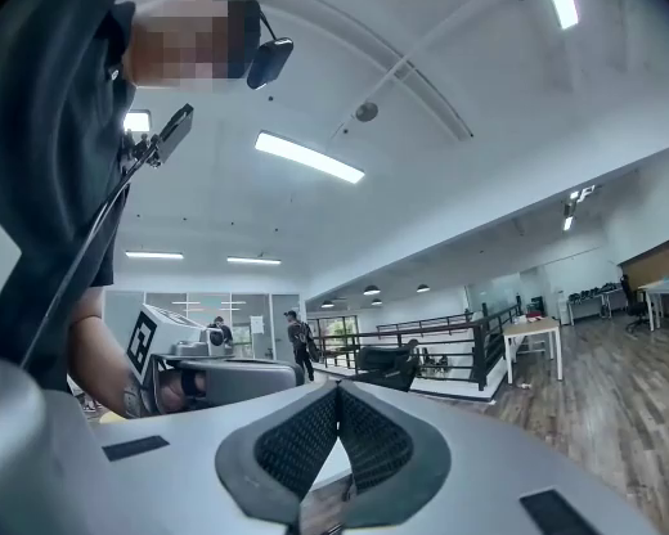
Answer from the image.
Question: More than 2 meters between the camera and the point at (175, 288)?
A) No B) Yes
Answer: B

